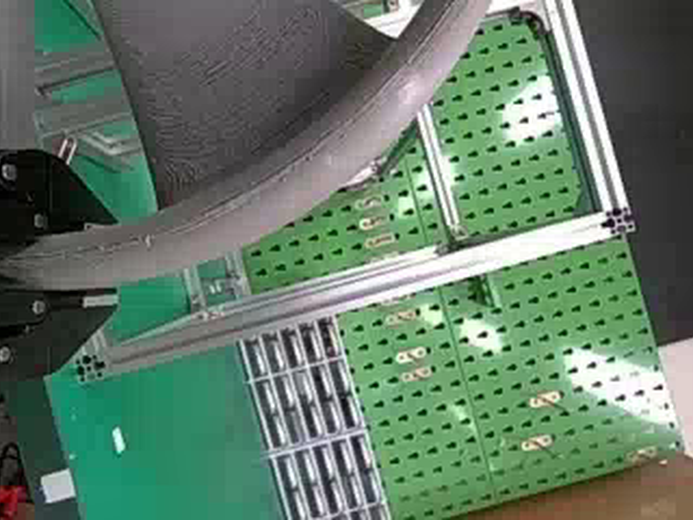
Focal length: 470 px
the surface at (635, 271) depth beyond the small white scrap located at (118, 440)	89.7 cm
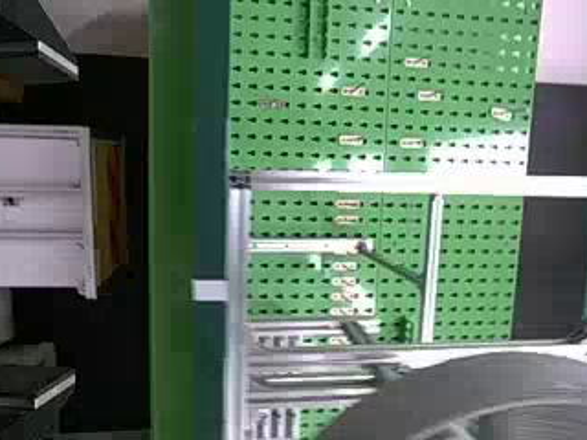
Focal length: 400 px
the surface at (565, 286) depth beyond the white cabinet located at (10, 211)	75.6 cm
